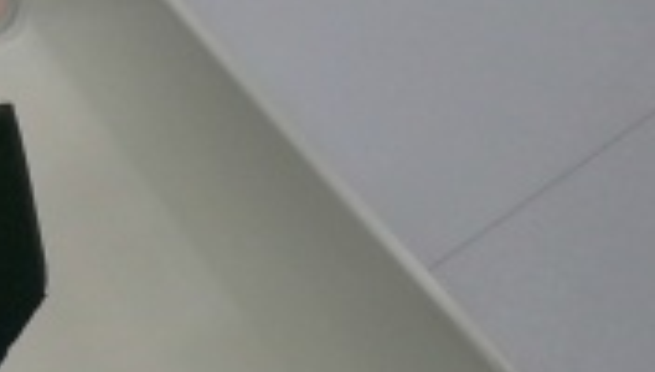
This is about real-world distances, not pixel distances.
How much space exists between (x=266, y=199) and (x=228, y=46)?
0.446 ft

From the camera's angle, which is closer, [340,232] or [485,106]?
[340,232]

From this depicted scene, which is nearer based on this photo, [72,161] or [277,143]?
[277,143]

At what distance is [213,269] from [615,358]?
0.414 ft

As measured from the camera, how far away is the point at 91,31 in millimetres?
242

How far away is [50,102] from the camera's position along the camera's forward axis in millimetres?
280

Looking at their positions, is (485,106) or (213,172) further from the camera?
(485,106)

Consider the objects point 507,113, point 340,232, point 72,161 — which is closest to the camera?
point 340,232

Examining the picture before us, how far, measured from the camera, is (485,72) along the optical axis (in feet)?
1.025

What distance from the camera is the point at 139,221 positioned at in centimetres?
25.5

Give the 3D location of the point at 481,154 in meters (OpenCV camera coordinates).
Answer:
(0.056, -0.011, 0.287)

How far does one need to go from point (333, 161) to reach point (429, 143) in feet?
0.119

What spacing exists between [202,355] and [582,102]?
0.572 ft

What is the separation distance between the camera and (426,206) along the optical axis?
0.272 meters

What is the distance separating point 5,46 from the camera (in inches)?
11.52

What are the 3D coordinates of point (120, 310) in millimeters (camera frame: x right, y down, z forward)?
(-59, 36, 237)

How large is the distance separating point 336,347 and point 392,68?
14.7 centimetres

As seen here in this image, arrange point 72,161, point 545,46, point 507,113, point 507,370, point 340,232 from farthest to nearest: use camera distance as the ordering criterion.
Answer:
point 545,46 > point 507,113 > point 72,161 > point 340,232 > point 507,370

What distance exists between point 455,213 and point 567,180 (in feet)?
0.150

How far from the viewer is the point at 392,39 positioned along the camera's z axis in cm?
31.9

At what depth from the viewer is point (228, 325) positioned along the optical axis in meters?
0.236

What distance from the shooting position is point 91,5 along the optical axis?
0.232m

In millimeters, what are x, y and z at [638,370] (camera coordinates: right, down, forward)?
(96, 57, 242)
